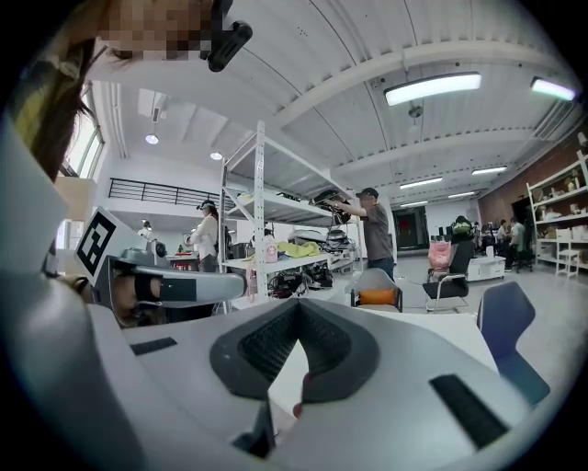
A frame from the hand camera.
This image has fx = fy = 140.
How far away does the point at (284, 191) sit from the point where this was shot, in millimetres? Close to 1882 millimetres.
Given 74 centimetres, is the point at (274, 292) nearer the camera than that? no
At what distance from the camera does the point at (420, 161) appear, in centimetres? I'd say 253.1 centimetres.
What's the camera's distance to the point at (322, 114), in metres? I'd say 1.646 metres.
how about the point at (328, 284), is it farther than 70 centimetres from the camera yes
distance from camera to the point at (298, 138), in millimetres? Maybe 2130 millimetres.
